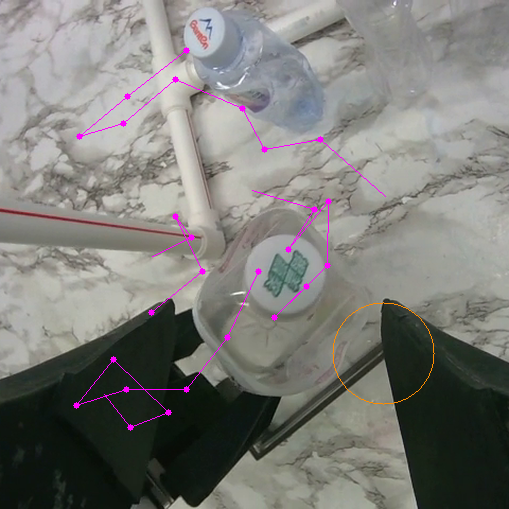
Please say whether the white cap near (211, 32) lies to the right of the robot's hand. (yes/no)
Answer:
No.
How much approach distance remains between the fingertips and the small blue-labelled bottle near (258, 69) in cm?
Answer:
Approximately 20 cm.
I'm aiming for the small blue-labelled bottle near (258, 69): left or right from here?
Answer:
Left.
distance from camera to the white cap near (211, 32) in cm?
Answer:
Approximately 26 cm.
